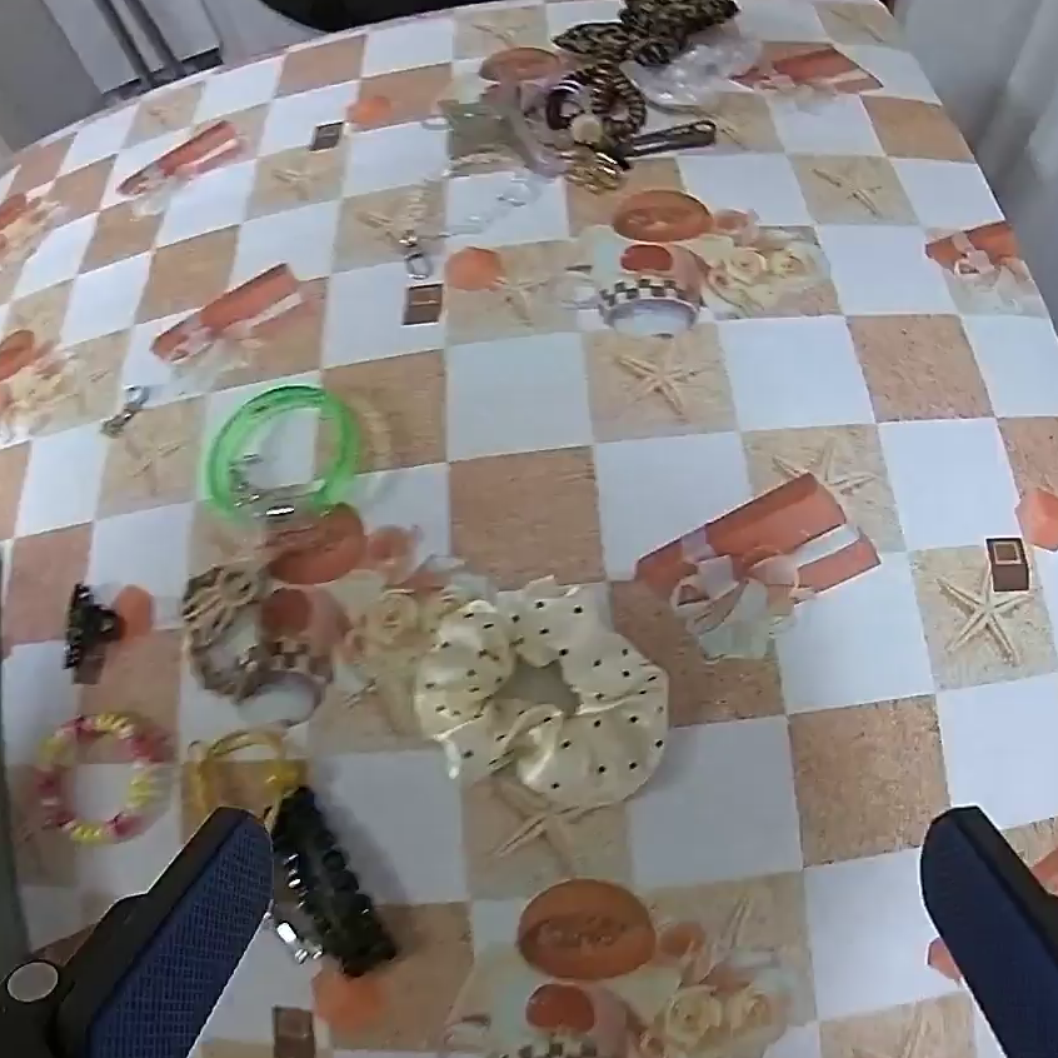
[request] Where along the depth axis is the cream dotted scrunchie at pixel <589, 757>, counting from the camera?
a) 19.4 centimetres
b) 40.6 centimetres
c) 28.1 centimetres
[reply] c
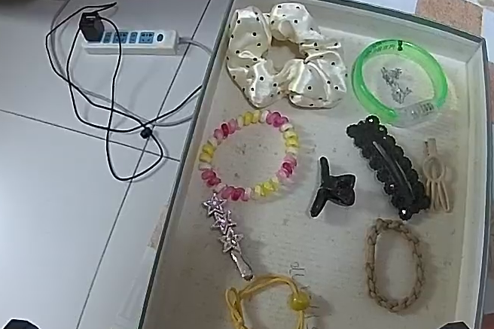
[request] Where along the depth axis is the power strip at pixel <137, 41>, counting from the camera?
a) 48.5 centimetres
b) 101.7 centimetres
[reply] b
